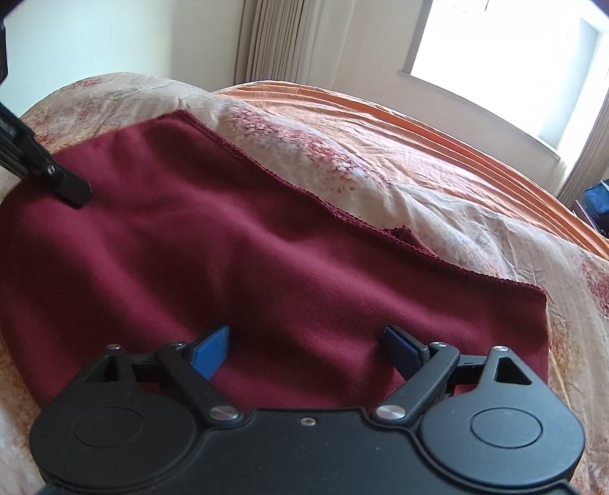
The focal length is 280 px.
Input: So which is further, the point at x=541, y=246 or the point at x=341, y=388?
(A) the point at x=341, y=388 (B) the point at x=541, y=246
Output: B
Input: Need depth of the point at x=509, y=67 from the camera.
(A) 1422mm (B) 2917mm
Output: A
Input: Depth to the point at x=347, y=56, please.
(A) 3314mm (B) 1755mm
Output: B
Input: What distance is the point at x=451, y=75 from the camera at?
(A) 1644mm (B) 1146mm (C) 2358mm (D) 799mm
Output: A
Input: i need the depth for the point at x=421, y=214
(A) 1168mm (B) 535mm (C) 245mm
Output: C
